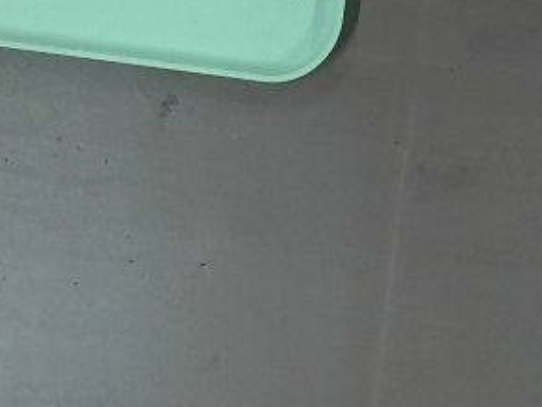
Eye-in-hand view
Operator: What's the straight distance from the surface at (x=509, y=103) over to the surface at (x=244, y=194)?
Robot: about 14.1 cm
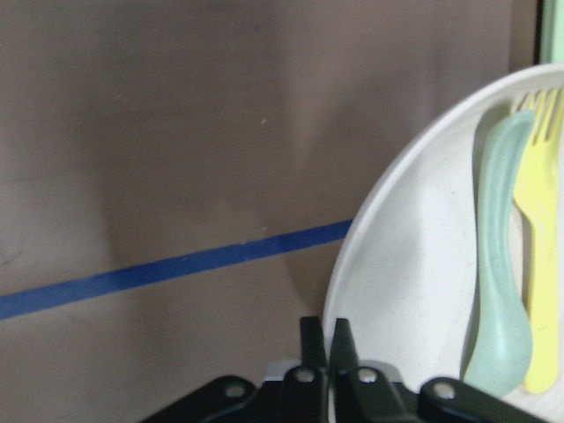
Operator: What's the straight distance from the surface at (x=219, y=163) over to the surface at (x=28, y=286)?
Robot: about 9.4 cm
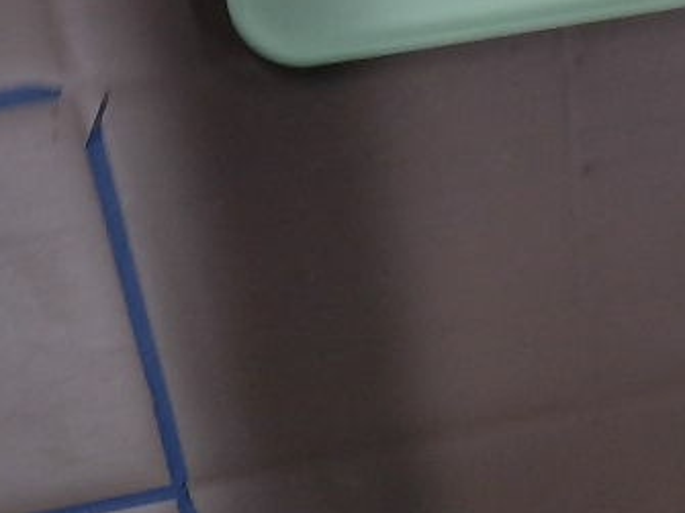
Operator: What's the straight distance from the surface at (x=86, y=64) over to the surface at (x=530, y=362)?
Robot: about 29.5 cm
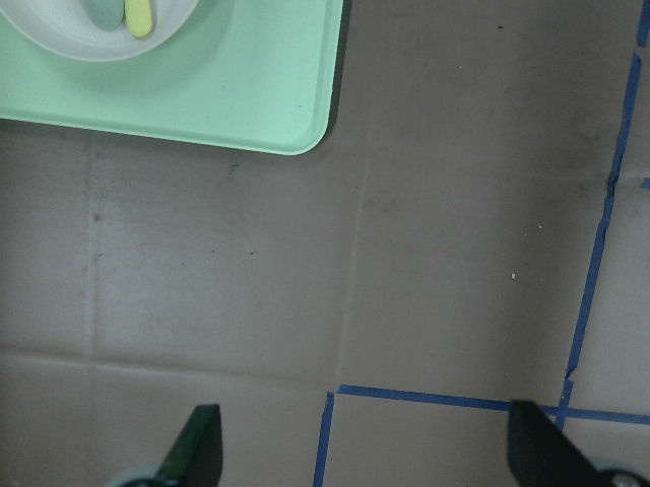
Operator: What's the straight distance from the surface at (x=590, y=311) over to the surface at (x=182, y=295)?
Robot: about 39.7 cm
